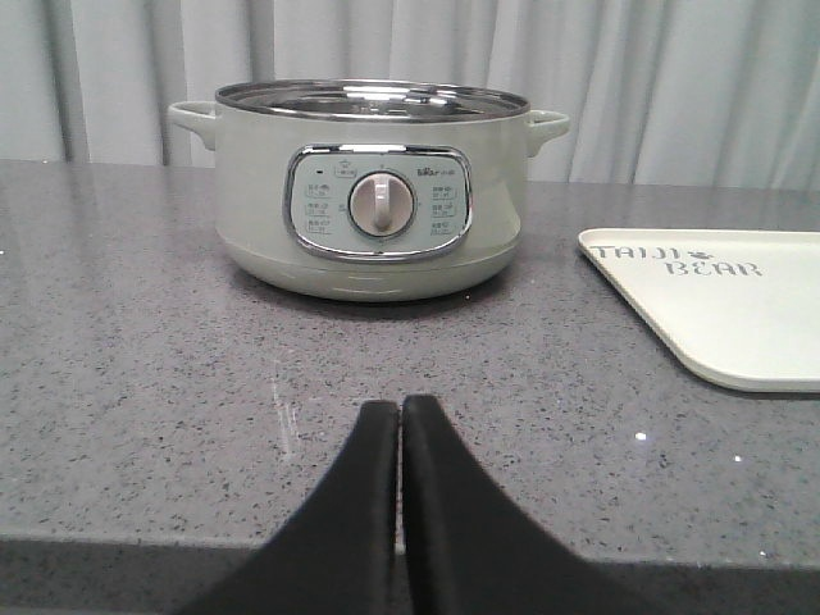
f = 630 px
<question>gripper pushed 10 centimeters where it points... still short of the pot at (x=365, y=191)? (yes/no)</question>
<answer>Yes</answer>
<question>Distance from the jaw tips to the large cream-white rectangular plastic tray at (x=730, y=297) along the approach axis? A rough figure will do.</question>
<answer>34 centimeters</answer>
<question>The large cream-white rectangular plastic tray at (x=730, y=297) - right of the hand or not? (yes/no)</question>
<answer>Yes</answer>
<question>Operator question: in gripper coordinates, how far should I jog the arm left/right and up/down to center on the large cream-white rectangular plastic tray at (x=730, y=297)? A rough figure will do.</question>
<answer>Right: 26 centimeters and down: 12 centimeters</answer>
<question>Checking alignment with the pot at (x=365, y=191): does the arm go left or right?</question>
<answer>Left</answer>
